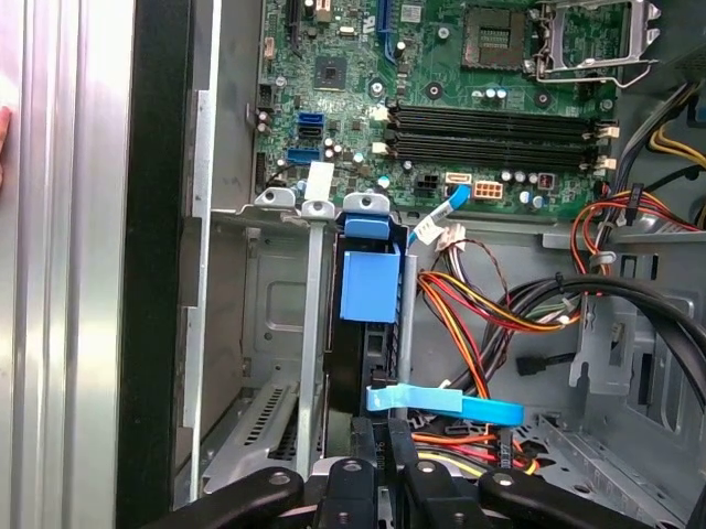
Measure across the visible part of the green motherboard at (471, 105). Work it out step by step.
Physical size ~ 24.2 cm
Edges: (260, 94), (612, 113)
Size in pixels = sqrt((612 - 260)**2 + (113 - 94)**2) = 353 px
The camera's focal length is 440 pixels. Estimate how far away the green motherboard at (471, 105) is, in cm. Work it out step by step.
Distance from the camera = focal length * physical size / size in pixels = 440 * 24.2 / 353 = 30.2 cm
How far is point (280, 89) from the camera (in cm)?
29.8
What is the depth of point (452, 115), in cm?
29.4
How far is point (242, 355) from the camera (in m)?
0.318
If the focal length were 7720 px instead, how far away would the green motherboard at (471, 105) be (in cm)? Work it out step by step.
Distance from the camera = focal length * physical size / size in pixels = 7720 * 24.2 / 353 = 529.2 cm
